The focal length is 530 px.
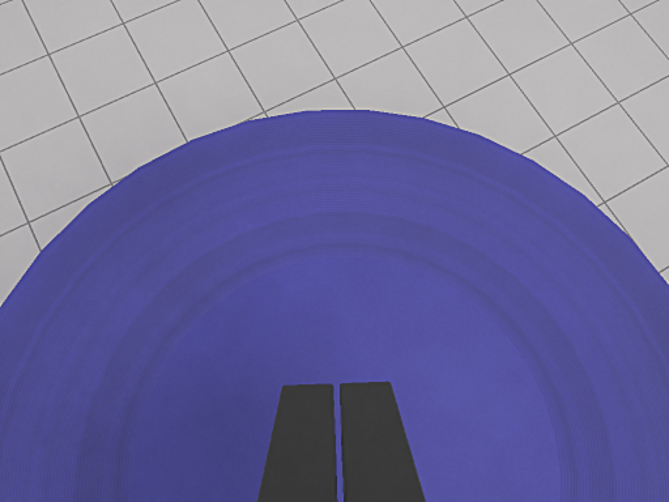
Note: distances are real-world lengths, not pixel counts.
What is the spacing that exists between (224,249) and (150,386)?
55 mm

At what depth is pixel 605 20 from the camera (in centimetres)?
24.7

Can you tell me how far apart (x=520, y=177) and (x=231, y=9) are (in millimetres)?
148

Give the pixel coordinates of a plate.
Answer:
[336, 294]

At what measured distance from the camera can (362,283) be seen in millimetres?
203

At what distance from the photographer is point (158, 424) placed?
0.186 m

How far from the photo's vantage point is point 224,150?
0.655 ft

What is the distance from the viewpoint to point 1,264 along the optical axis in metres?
0.204

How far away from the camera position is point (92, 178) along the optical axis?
0.216 metres

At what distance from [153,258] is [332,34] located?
0.418ft

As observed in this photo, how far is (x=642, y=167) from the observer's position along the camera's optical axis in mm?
225

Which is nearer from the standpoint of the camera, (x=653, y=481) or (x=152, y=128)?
(x=653, y=481)

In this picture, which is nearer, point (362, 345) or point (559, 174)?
point (362, 345)

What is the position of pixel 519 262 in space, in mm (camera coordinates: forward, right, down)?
(200, 70, 4)

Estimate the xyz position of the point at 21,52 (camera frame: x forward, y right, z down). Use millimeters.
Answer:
(231, -136, -86)

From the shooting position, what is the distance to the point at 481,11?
24.6 cm

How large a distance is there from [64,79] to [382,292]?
0.535 ft
